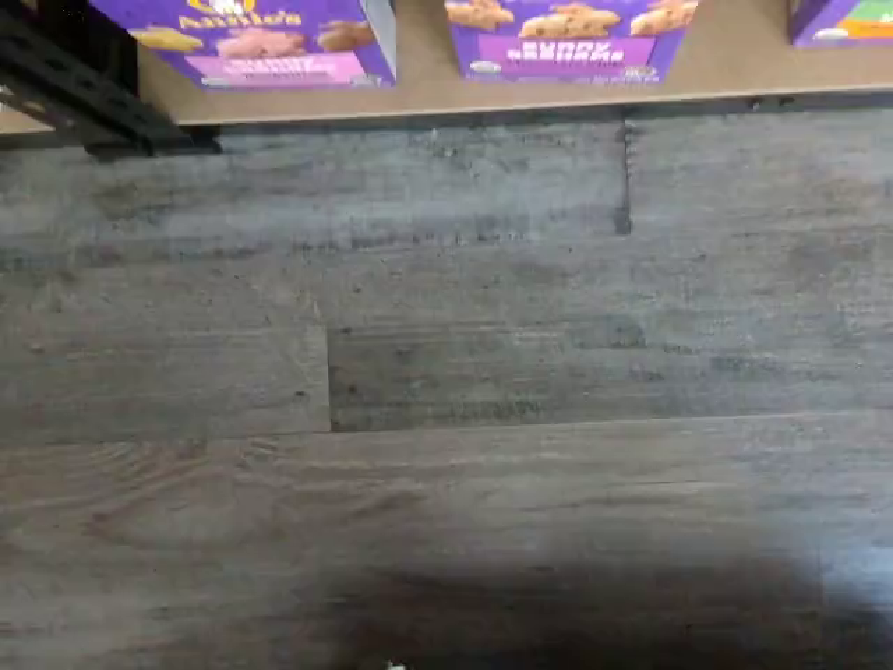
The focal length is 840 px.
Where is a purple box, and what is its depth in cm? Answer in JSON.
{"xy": [256, 45], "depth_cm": 49.6}
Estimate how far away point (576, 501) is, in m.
0.643
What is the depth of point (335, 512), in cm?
66.0
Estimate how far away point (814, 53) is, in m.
0.571
